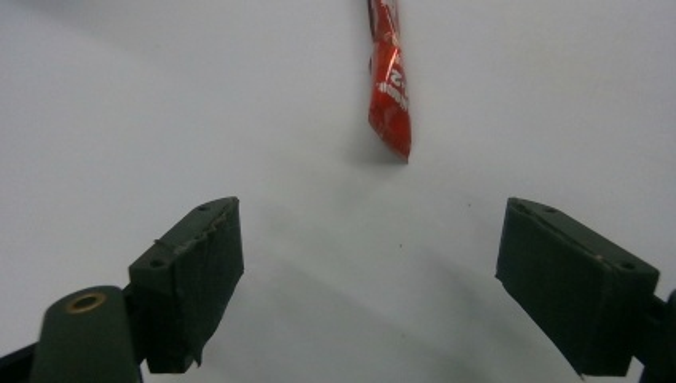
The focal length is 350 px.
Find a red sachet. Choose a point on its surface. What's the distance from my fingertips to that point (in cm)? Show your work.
Where the fingertips would meet: pixel (364, 218), depth ≈ 11.2 cm
Red sachet: pixel (389, 75), depth ≈ 13.3 cm
Forward = object depth - fingertip depth = 13.3 - 11.2 = 2.1 cm
Right of the fingertips ≈ 1.2 cm
Down from the fingertips ≈ -5.3 cm
Total distance = √(forward² + right² + down²) = √(2.1² + 1.2² + (-5.3)²) = 5.8 cm
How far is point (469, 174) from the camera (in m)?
0.139
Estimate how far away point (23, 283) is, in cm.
11.7
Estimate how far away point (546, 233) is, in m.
0.077
